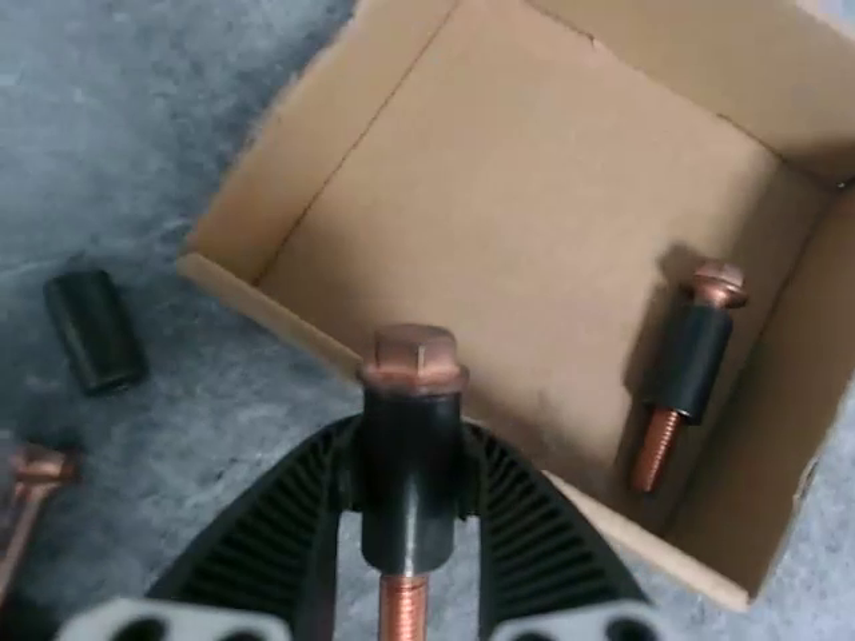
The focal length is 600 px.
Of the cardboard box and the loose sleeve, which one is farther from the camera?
The cardboard box

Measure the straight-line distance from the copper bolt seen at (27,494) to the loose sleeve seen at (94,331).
49 mm

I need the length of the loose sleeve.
40 mm

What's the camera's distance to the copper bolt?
171 mm

